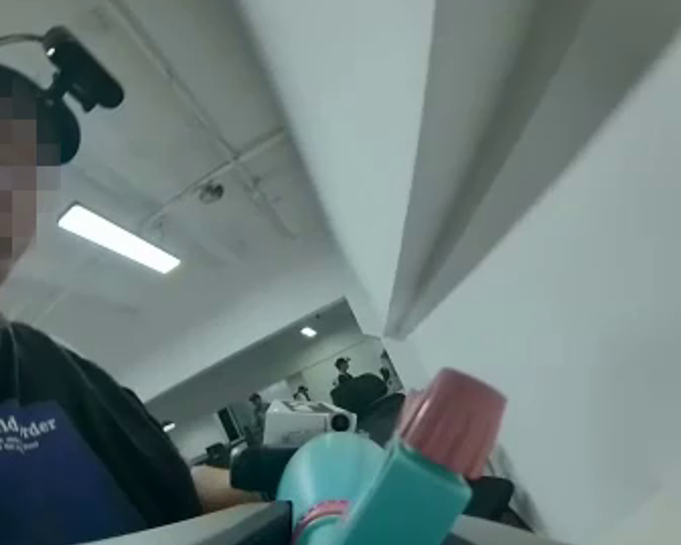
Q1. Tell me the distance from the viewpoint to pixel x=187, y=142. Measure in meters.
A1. The depth is 2.294 m.

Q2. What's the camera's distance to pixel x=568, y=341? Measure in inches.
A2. Maybe 21.4 in.

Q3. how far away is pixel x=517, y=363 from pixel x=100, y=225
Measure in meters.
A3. I'd say 2.483 m.

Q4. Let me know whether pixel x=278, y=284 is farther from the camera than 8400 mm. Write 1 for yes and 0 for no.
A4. 0

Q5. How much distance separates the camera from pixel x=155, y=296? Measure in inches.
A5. That's 153.6 in.

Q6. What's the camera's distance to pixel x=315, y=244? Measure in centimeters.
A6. About 383.0 cm.

